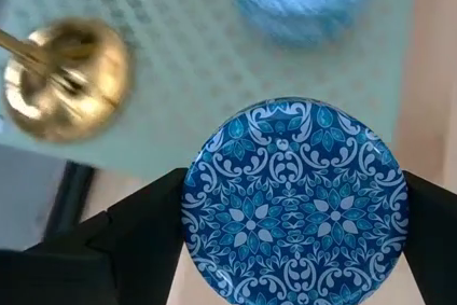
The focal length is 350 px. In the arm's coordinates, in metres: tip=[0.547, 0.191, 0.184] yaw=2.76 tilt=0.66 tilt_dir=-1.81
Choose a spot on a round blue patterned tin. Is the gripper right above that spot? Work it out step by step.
Round blue patterned tin: pixel (293, 212)
Spot straight below the gripper: (288, 185)
Gap right in the image ≈ 0.001 m
Gap up in the image ≈ -0.009 m
Image right, in the arm's axes = (cos(yaw), sin(yaw)) = (cos(2.76), sin(2.76)) = (-0.928, 0.372)
Image up, in the arm's axes = (-sin(yaw), cos(yaw)) = (-0.372, -0.928)
Move = gap right · image right + gap up · image up = 0.001 · (-0.928, 0.372) + (-0.009) · (-0.372, -0.928) = (0.002, 0.009) m
New position = tip + move = (0.547, 0.191) + (0.002, 0.009) = (0.549, 0.200) m
Length of the move = √(0.002² + 0.009²) = 0.009 m
Lined up (within 0.02 m)? 0.009 < 0.02, so yes
